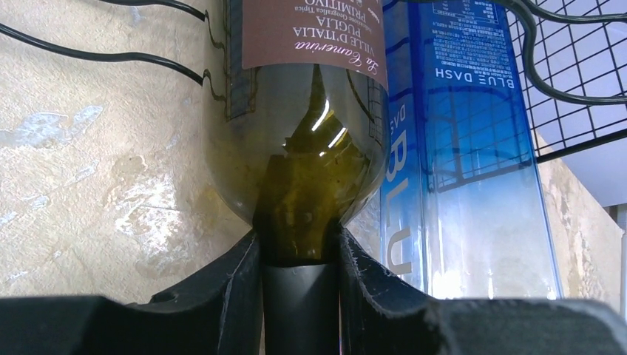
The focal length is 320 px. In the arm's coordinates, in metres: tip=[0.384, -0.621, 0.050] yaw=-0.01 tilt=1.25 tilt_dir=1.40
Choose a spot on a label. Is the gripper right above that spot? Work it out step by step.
Label: pixel (296, 31)
Going straight down, the gripper lands at: (301, 232)
Error right in the picture: about -0.032 m
Error up in the picture: about 0.047 m
Picture right, in the arm's axes = (cos(yaw), sin(yaw)) = (cos(-0.01), sin(-0.01)) = (1.000, -0.010)
Picture up, in the arm's axes = (-sin(yaw), cos(yaw)) = (0.010, 1.000)
Move = error right * picture right + error up * picture up = -0.032 * (1.000, -0.010) + 0.047 * (0.010, 1.000) = (-0.032, 0.047) m
Goal = tip + move = (0.384, -0.621) + (-0.032, 0.047) = (0.352, -0.574) m
Length of the move = sqrt((-0.032)^2 + 0.047^2) = 0.057 m
Lined up (within 0.02 m)? 0.057 >= 0.02, so no
